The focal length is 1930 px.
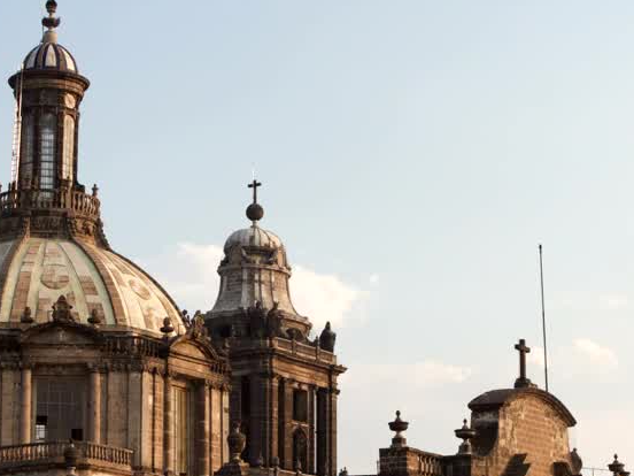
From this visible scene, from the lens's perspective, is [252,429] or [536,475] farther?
[252,429]

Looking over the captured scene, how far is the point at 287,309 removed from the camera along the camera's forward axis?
2936 inches

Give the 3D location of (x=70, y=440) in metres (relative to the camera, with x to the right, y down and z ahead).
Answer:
(-6.63, 5.46, 51.79)

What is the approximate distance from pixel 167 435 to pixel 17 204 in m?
8.44

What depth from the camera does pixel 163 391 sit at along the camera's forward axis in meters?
53.9

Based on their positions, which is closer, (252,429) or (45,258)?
(45,258)

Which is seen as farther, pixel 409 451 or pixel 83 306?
pixel 83 306

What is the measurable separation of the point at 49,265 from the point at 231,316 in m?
19.2

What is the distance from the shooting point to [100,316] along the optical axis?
53.4 meters

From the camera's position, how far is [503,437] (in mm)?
46221

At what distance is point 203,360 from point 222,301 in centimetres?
1860

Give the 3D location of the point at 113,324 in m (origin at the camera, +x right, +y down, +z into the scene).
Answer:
(-5.67, 2.41, 53.58)

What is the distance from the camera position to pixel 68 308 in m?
52.7

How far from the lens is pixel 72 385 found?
52.8 m

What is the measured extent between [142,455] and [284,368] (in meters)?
20.4

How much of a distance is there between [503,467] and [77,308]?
13.9 metres

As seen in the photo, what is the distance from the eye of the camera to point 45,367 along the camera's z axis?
52.5 m

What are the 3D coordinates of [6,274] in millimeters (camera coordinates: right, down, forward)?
(-8754, 1020, 54293)

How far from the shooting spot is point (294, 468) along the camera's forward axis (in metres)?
71.8

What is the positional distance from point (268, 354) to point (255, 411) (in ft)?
7.13

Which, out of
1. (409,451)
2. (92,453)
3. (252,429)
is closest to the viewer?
(409,451)

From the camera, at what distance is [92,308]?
176 feet

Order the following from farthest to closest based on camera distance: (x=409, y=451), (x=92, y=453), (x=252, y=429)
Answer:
(x=252, y=429)
(x=92, y=453)
(x=409, y=451)
